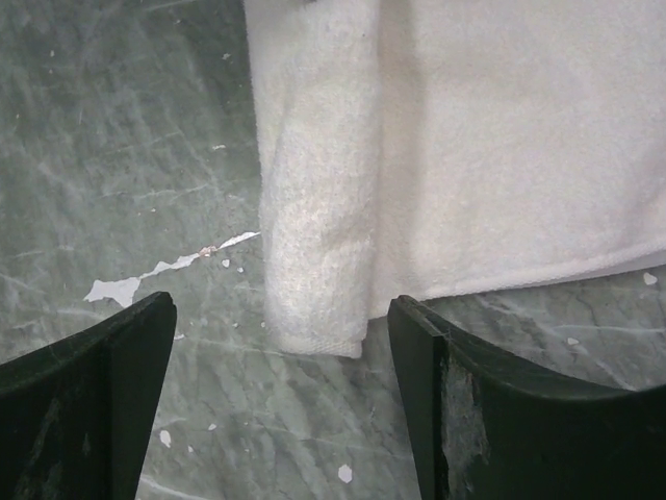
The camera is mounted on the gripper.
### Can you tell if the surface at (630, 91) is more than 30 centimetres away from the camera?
Nope

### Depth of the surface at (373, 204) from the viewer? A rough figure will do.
About 16 centimetres from the camera.

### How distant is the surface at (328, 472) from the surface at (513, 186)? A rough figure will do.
About 15 centimetres, straight-line.

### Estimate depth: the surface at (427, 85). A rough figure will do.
About 18 centimetres from the camera.

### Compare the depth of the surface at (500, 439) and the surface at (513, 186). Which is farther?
The farther one is the surface at (513, 186).

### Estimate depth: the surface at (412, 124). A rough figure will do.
Somewhere near 18 centimetres.

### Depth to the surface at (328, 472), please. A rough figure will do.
Estimated at 20 centimetres.

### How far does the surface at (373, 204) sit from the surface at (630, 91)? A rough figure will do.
My estimate is 10 centimetres.

